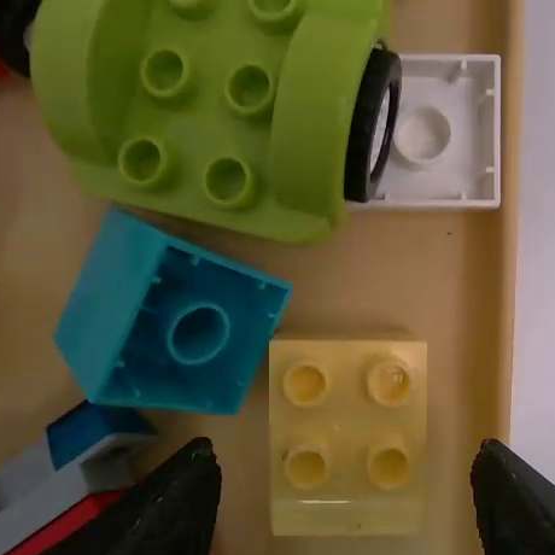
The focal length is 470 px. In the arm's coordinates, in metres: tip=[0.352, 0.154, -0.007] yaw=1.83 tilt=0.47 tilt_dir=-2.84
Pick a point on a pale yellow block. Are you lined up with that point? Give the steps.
Pale yellow block: at (349, 416)
Where the gripper would land: (344, 463)
Gap right in the picture ≈ 0.001 m
Gap up in the picture ≈ 0.009 m
Picture right, in the arm's axes = (cos(yaw), sin(yaw)) = (cos(1.83), sin(1.83)) = (-0.256, 0.967)
Picture up, in the arm's axes = (-sin(yaw), cos(yaw)) = (-0.967, -0.256)
Move = gap right × picture right + gap up × picture up = 0.001 × (-0.256, 0.967) + 0.009 × (-0.967, -0.256) = (-0.009, -0.001) m
Target = tip + move = (0.352, 0.154) + (-0.009, -0.001) = (0.343, 0.153) m
Length of the move = √((-0.009)² + (-0.001)²) = 0.009 m
Lined up (within 0.02 m)? 0.009 < 0.02, so yes
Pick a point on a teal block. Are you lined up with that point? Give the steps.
Teal block: at (112, 315)
Where the gripper would land: (344, 463)
Gap right in the picture ≈ -0.042 m
Gap up in the picture ≈ 0.030 m
Picture right, in the arm's axes = (cos(yaw), sin(yaw)) = (cos(1.83), sin(1.83)) = (-0.256, 0.967)
Picture up, in the arm's axes = (-sin(yaw), cos(yaw)) = (-0.967, -0.256)
Move = gap right × picture right + gap up × picture up = -0.042 × (-0.256, 0.967) + 0.030 × (-0.967, -0.256) = (-0.018, -0.048) m
Target = tip + move = (0.352, 0.154) + (-0.018, -0.048) = (0.334, 0.106) m
Length of the move = √((-0.018)² + (-0.048)²) = 0.051 m
Lined up (within 0.02 m)? 0.051 ≥ 0.02, so no
